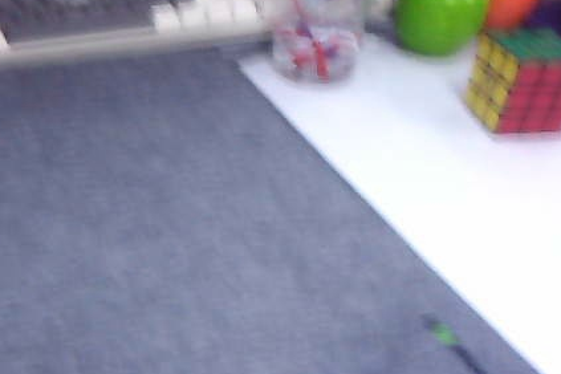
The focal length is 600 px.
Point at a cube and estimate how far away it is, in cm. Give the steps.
Position in the image: (528, 73)
Opposite edges: (528, 29), (528, 131)
Span in the image = 131 - 29 = 102 px
Physical span ≈ 7.7 cm
Distance from the camera = focal length · physical span / span in the image = 600 · 7.7 / 102 = 45.3 cm
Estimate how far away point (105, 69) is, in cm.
45.4
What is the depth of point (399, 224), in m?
0.367
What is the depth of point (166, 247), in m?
0.306
